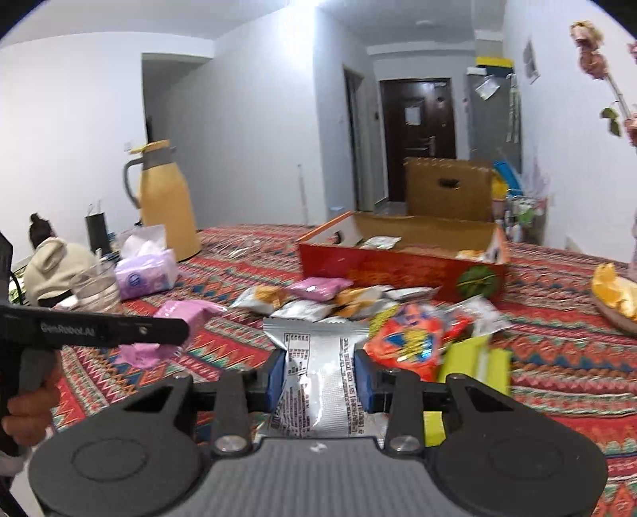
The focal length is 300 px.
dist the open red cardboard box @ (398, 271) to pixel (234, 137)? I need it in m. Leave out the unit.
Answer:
3.335
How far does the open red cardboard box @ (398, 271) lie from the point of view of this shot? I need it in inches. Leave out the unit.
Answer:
16.3
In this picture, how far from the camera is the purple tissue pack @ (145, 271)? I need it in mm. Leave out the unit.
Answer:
495
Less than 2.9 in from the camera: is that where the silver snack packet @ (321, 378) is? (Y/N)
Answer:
N.
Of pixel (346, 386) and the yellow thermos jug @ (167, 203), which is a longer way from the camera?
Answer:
yellow thermos jug @ (167, 203)
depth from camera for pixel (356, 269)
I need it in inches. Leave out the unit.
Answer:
17.6
